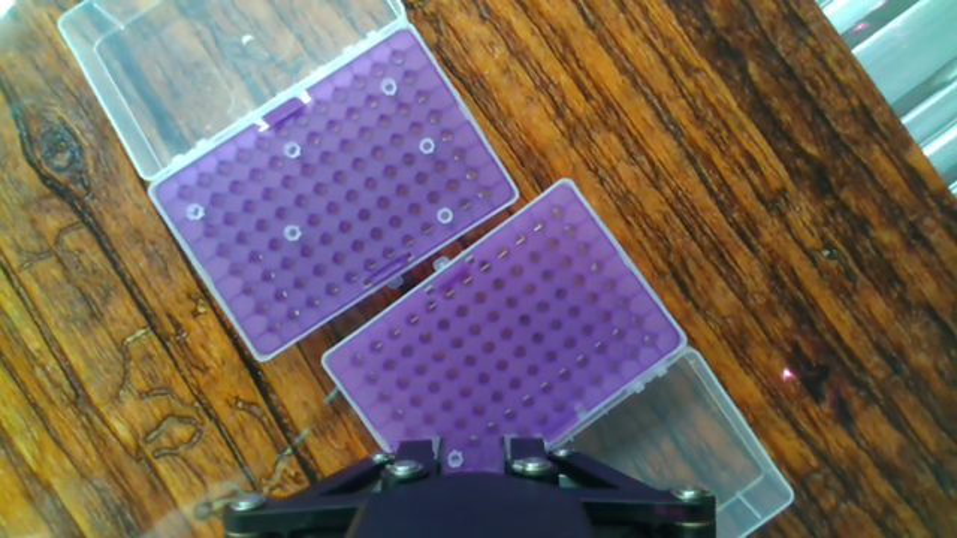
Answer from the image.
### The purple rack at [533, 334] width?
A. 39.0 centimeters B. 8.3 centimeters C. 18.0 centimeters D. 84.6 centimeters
B

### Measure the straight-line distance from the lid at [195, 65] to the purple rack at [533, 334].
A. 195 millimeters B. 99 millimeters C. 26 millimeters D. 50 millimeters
A

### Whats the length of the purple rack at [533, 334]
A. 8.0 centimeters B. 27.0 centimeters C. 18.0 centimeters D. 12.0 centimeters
D

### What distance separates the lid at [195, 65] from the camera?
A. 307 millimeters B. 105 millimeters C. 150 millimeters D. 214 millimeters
A

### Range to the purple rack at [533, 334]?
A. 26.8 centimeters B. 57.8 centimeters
A

